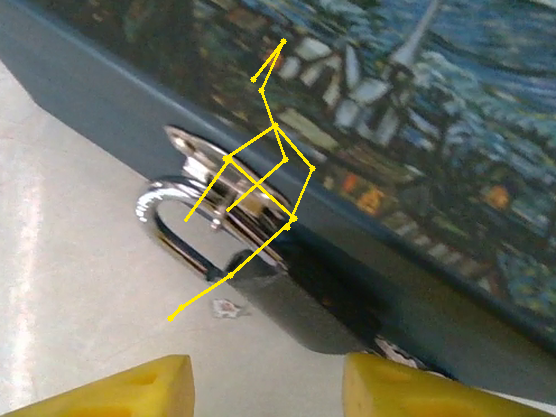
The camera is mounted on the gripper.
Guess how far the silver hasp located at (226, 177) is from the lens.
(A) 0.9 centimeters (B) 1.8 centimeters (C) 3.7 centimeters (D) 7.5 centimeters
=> (D)
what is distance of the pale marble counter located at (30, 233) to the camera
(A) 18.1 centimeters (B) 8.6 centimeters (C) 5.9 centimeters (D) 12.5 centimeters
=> (D)
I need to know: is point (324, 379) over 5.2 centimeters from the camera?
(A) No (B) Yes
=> (B)
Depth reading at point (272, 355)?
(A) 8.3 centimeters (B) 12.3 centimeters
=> (B)
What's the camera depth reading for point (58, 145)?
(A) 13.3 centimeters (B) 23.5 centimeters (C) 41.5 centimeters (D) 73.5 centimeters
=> (A)
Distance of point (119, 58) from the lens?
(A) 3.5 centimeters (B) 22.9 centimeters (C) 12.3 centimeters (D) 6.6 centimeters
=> (D)
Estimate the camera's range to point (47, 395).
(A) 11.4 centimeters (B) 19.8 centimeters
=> (A)
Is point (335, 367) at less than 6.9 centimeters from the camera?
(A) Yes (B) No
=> (B)
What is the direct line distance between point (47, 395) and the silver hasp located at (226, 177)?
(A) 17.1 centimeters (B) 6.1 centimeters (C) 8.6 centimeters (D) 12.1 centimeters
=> (C)
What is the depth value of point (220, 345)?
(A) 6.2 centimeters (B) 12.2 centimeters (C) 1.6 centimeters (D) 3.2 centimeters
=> (B)
